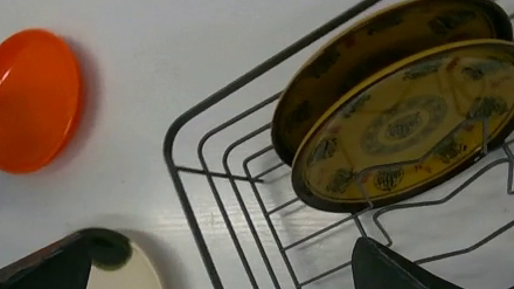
What is the remaining forward travel for the fingers to reach the dish rack near column 508, row 229? (in inches) Format: JSON
Answer: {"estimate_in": 4.0}
Robot, how far are your fingertips from the patterned plate near column 404, row 132? (in inches) Format: JSON
Answer: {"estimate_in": 7.2}
What's the depth of the orange plate near column 28, row 98 in this frame? (in inches) Format: JSON
Answer: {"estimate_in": 19.4}
To grab the dish rack near column 508, row 229, do I steer left or right? Format: JSON
Answer: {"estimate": "right"}
